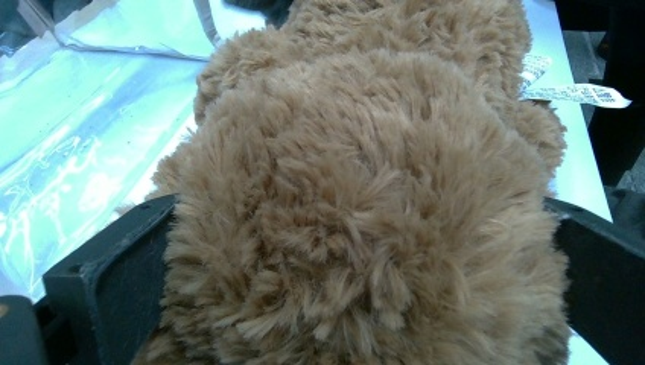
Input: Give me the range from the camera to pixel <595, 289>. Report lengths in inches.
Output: The camera is 2.7 in from pixel <595, 289>.
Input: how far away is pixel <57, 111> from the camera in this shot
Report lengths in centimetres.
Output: It's about 28.3 cm away.
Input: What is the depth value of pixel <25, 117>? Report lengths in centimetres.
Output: Its depth is about 28.0 cm.
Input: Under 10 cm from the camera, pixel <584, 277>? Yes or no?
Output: yes
